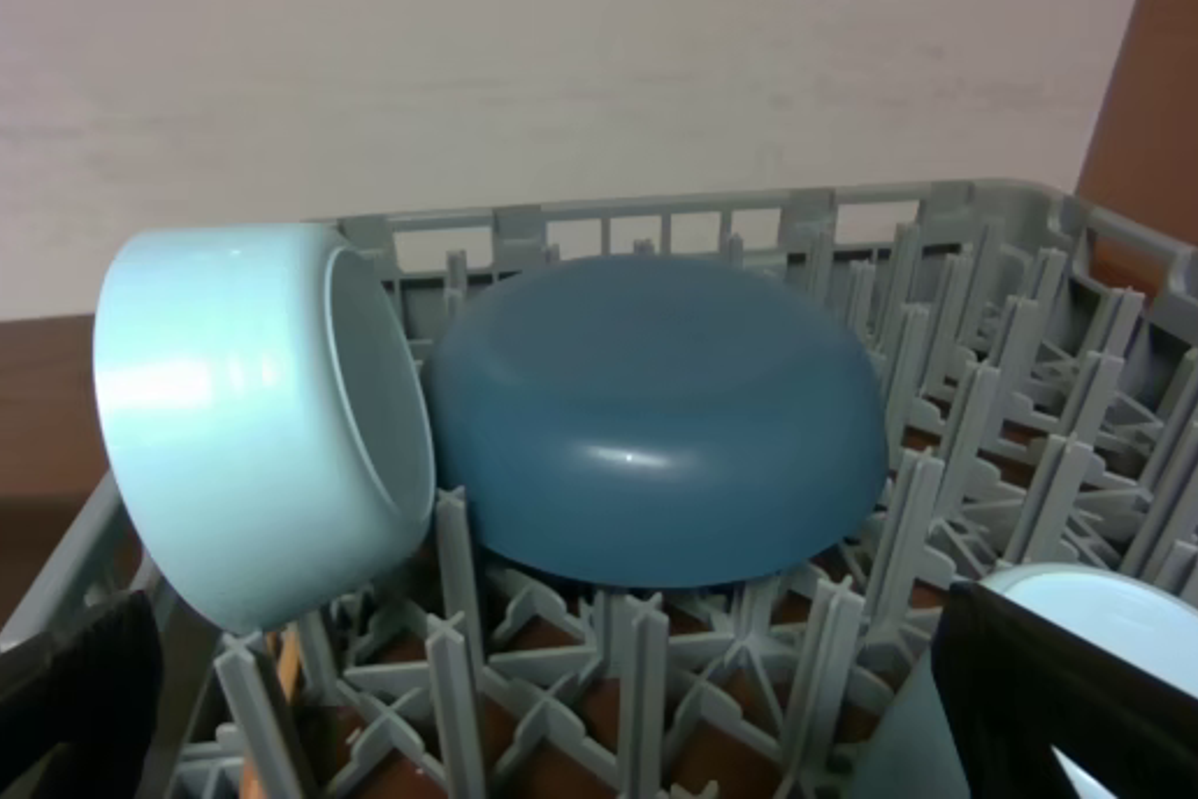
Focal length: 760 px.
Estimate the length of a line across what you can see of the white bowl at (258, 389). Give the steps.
Physical span ≈ 9.8 cm
Edge pixels: (213, 229), (312, 604)
Span in the image = √((312 − 213)² + (604 − 229)²) = 388 px
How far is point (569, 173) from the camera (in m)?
0.59
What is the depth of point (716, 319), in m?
0.30
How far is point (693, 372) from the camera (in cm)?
27.0
